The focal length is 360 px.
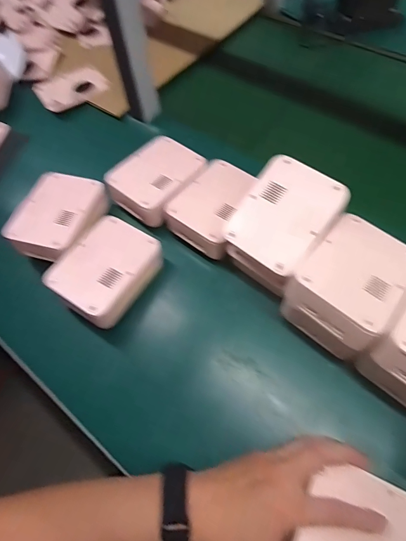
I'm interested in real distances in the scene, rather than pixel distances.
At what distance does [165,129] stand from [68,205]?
0.234 metres

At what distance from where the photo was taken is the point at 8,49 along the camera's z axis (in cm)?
65.9

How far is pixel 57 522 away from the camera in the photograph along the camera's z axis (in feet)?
1.162

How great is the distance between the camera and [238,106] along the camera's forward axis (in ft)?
2.059

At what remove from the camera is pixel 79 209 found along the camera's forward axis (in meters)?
0.507

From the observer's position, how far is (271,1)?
2.390 feet

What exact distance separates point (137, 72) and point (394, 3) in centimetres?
58.8

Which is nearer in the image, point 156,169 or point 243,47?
point 156,169

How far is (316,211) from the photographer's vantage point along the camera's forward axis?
0.401m

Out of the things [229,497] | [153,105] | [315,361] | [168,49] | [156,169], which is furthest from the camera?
[168,49]

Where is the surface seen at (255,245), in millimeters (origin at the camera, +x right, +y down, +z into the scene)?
(60, -30, 416)

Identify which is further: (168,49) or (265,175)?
(168,49)

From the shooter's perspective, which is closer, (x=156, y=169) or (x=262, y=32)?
(x=156, y=169)

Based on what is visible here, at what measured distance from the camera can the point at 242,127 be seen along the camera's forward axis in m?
0.617

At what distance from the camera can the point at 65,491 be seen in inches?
14.63

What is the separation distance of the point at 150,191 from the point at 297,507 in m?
0.384

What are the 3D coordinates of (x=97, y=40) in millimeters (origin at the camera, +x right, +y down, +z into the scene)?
(-237, -514, 752)

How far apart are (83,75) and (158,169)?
33.1 cm

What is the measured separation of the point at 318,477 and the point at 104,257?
13.15 inches

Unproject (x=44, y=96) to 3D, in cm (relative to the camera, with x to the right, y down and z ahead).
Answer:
(-30.2, -33.2, 65.2)

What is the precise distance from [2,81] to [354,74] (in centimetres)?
73.7

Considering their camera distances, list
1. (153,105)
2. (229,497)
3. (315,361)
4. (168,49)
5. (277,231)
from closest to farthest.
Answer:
(229,497) < (277,231) < (315,361) < (153,105) < (168,49)

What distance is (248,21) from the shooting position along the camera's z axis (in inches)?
29.71
